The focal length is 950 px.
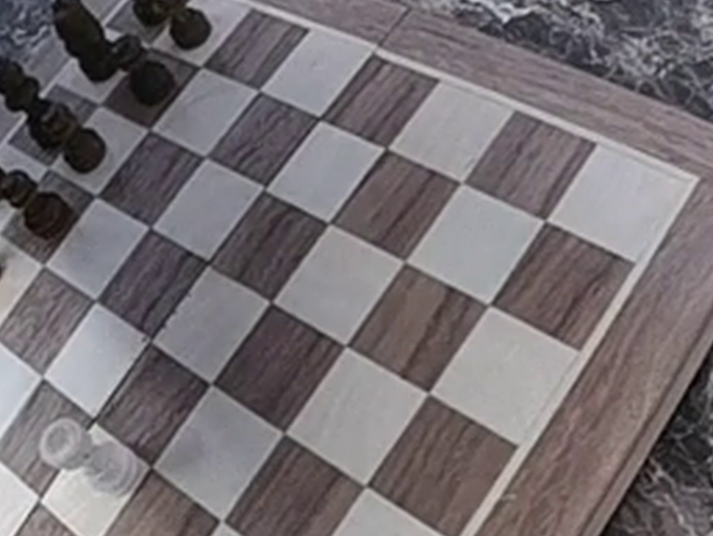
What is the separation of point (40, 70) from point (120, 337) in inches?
5.43

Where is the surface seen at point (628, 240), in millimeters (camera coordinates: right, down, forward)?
(77, -8, 262)

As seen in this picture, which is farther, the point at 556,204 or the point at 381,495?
the point at 556,204

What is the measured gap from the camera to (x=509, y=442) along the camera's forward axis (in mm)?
245

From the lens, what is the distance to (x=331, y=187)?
30.2 cm

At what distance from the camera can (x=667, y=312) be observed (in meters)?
0.249

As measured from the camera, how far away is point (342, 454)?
25.9 cm

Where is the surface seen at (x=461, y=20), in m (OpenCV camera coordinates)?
(0.040, -0.095, 0.356)

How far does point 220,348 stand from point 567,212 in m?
0.111

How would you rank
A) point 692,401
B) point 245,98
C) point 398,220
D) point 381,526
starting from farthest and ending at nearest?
point 245,98, point 398,220, point 692,401, point 381,526

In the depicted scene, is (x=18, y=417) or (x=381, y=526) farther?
(x=18, y=417)

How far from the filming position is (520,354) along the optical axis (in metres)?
0.256

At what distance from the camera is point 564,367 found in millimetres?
250

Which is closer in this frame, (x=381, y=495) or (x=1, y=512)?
(x=381, y=495)

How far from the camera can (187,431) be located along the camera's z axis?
27.7 cm

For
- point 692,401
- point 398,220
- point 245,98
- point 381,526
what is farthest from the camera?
point 245,98

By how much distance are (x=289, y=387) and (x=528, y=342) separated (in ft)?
0.229

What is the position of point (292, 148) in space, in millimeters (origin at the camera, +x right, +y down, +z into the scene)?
(-21, -40, 314)

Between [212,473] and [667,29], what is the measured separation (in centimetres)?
22.2

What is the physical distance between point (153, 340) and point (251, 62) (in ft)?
0.358

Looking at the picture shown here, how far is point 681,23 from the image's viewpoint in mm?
329

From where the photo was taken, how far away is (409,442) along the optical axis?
0.254 metres

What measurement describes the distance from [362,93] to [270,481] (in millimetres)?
133
